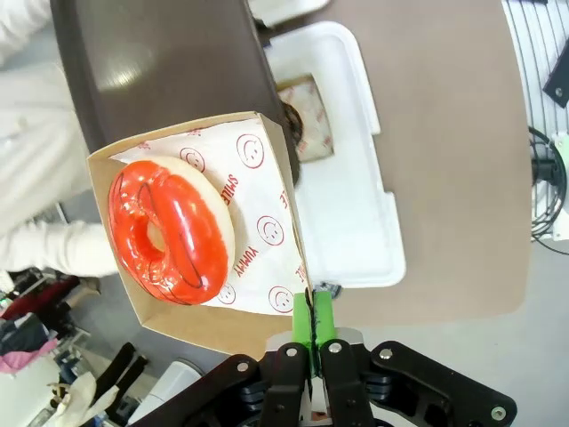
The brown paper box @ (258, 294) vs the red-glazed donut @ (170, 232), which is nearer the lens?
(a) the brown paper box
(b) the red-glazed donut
(b) the red-glazed donut

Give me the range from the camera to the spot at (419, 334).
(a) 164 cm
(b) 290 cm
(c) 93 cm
(a) 164 cm

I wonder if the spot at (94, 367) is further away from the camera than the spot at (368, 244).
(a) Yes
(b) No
(a) Yes

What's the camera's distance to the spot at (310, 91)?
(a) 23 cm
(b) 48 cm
(b) 48 cm

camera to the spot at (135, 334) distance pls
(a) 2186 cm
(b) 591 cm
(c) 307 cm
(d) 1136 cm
(c) 307 cm

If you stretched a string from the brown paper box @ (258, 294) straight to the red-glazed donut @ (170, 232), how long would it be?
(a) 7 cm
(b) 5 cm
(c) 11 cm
(a) 7 cm

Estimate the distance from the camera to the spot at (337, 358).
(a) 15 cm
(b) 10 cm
(b) 10 cm

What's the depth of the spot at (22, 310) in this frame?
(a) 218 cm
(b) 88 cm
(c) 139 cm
(a) 218 cm

